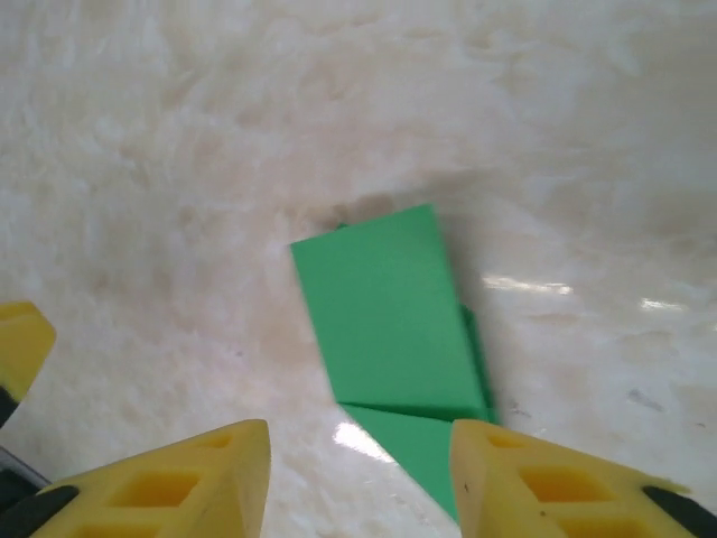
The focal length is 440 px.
Query: What's the distance to the spot at (x=194, y=521) from the camera position? Round it.
Result: 6 centimeters.
Query: what depth is the spot at (x=59, y=333) at
Round it.
Result: 39 centimeters.
Query: distance from camera to the spot at (x=601, y=408)? Round it.
Result: 20 centimeters.
